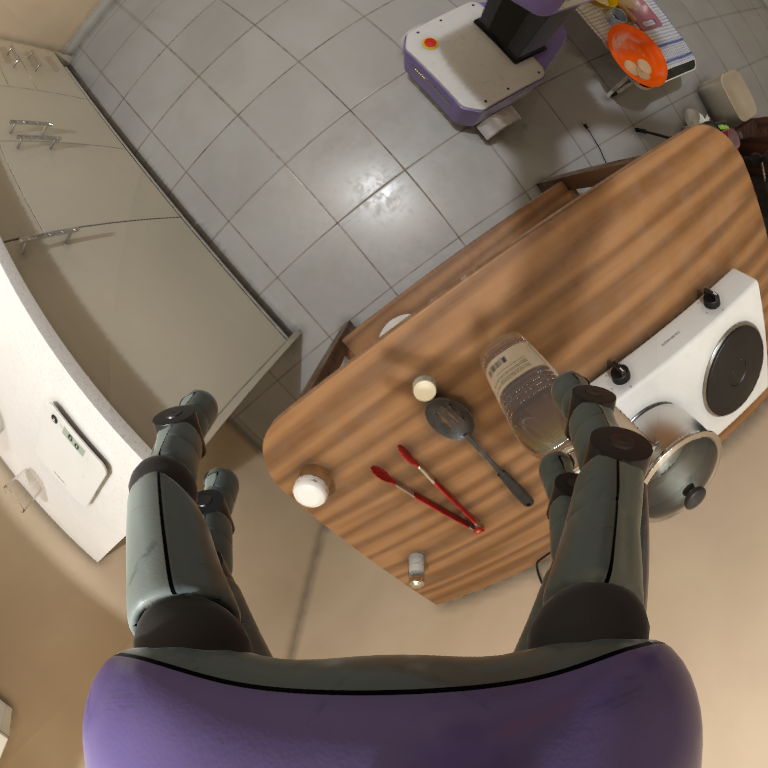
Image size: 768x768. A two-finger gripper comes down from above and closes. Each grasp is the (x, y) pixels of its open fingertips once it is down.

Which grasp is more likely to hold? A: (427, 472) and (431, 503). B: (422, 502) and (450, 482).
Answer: B

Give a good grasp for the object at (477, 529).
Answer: [[426, 508], [460, 486]]

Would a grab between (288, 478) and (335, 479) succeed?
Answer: Yes

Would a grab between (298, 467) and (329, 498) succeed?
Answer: Yes

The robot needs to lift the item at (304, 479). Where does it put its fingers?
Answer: [[291, 477], [334, 492]]

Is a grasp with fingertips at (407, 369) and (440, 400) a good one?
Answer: No

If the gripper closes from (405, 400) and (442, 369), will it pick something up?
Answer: Yes

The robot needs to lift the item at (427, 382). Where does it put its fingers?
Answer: [[406, 387], [442, 384]]

